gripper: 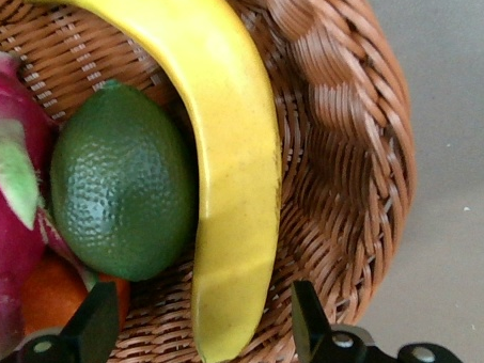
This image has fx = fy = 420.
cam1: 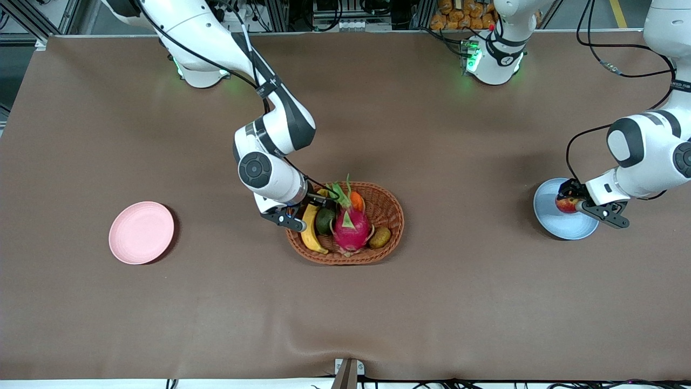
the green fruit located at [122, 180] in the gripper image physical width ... 7 centimetres
